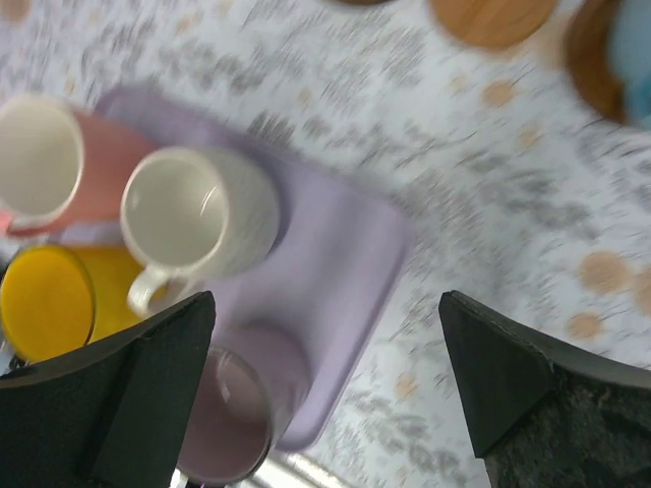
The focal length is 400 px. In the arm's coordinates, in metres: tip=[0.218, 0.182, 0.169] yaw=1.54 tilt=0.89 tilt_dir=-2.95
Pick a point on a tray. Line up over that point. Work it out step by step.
Tray: pixel (323, 284)
Where the gripper would land: (383, 271)
Offset right in the picture ≈ -0.048 m
Offset up in the picture ≈ -0.010 m
Picture right, in the arm's axes = (cos(yaw), sin(yaw)) = (cos(1.54), sin(1.54)) = (0.031, 1.000)
Picture up, in the arm's axes = (-sin(yaw), cos(yaw)) = (-1.000, 0.031)
Move = offset right × picture right + offset up × picture up = -0.048 × (0.031, 1.000) + (-0.010) × (-1.000, 0.031) = (0.009, -0.048) m
New position = tip + move = (0.218, 0.182) + (0.009, -0.048) = (0.227, 0.134) m
Length of the move = √(0.009² + (-0.048)²) = 0.049 m
Lined up before moving (within 0.02 m)? 0.049 ≥ 0.02, so no
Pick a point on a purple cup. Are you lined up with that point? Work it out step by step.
Purple cup: pixel (256, 380)
Where the gripper would land: (383, 271)
Offset right in the picture ≈ -0.064 m
Offset up in the picture ≈ -0.061 m
Picture right, in the arm's axes = (cos(yaw), sin(yaw)) = (cos(1.54), sin(1.54)) = (0.031, 1.000)
Picture up, in the arm's axes = (-sin(yaw), cos(yaw)) = (-1.000, 0.031)
Move = offset right × picture right + offset up × picture up = -0.064 × (0.031, 1.000) + (-0.061) × (-1.000, 0.031) = (0.059, -0.066) m
New position = tip + move = (0.218, 0.182) + (0.059, -0.066) = (0.277, 0.116) m
Length of the move = √(0.059² + (-0.066)²) = 0.089 m
Lined up (within 0.02 m)? 0.089 ≥ 0.02, so no
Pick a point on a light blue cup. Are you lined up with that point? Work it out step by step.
Light blue cup: pixel (629, 46)
Where the gripper would land: (383, 271)
Offset right in the picture ≈ 0.144 m
Offset up in the picture ≈ 0.131 m
Picture right, in the arm's axes = (cos(yaw), sin(yaw)) = (cos(1.54), sin(1.54)) = (0.031, 1.000)
Picture up, in the arm's axes = (-sin(yaw), cos(yaw)) = (-1.000, 0.031)
Move = offset right × picture right + offset up × picture up = 0.144 × (0.031, 1.000) + 0.131 × (-1.000, 0.031) = (-0.127, 0.148) m
New position = tip + move = (0.218, 0.182) + (-0.127, 0.148) = (0.091, 0.330) m
Length of the move = √((-0.127)² + 0.148²) = 0.195 m
Lined up (within 0.02 m)? 0.195 ≥ 0.02, so no
